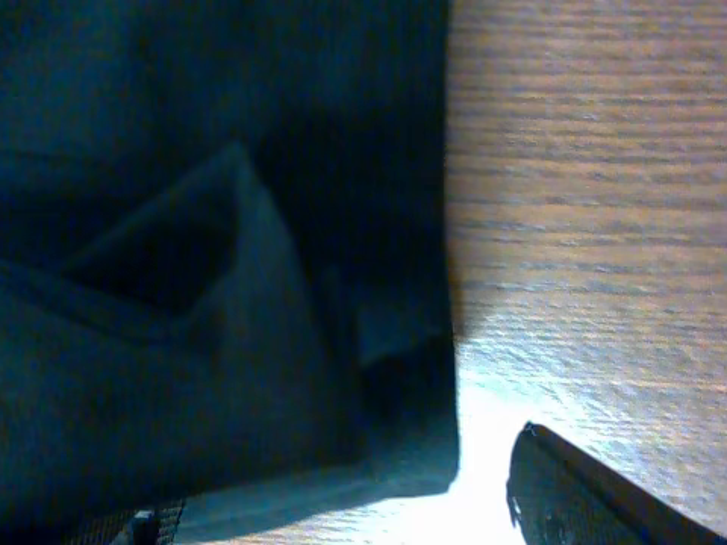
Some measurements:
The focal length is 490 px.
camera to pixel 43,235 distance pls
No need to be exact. around 11cm
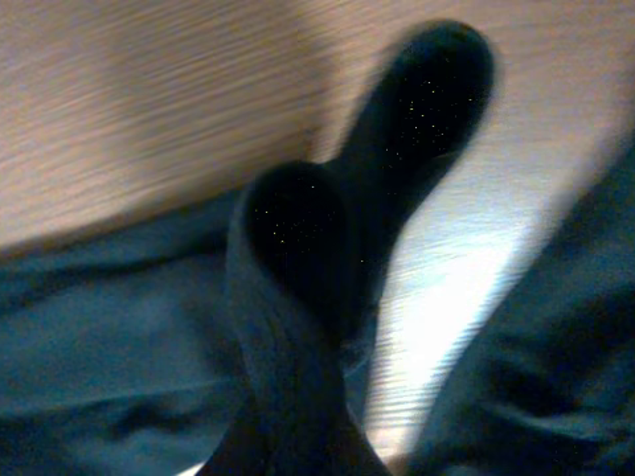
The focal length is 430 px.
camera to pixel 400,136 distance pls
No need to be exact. around 18cm
